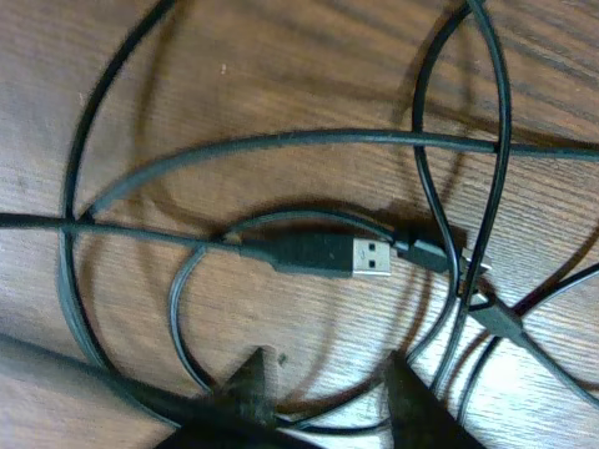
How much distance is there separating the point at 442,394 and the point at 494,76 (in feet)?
0.41

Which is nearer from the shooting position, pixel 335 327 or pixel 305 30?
pixel 305 30

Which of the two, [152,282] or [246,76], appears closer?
[246,76]

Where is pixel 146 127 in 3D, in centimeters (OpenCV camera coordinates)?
(-4.6, -3.0, 12.9)

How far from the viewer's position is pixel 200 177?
5.27 inches

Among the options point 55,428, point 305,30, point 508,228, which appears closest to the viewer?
point 305,30

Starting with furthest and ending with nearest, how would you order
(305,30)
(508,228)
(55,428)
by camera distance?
(55,428), (508,228), (305,30)

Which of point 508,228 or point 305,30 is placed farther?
point 508,228

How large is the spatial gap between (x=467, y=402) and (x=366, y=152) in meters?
0.12

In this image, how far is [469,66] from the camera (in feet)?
0.41

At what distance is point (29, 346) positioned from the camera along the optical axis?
0.15 m

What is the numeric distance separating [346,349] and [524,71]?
117 mm

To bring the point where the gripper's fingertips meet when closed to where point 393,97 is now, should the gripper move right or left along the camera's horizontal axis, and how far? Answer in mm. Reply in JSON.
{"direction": "right", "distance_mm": 22}

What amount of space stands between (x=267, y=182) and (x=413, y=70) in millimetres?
59

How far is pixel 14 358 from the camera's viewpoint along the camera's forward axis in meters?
0.15

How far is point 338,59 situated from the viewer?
12.3 cm

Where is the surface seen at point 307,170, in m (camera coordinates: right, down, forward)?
(0.003, -0.018, 0.134)

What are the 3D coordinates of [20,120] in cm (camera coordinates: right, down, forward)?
(-8.2, -3.1, 12.7)

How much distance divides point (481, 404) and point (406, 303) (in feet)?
0.21

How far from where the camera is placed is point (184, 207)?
0.14 meters

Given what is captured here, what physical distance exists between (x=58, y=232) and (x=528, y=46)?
0.16 meters

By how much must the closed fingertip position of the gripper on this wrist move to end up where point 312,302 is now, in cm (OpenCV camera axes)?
(-0.2, -0.5, 5.5)

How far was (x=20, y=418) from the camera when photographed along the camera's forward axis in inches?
6.36

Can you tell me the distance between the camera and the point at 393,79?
12.5cm

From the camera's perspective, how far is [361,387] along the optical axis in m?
0.16

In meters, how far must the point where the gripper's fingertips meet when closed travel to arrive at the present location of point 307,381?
0.07

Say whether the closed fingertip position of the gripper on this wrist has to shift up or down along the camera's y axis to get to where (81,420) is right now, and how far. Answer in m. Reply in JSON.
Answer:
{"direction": "down", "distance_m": 0.042}
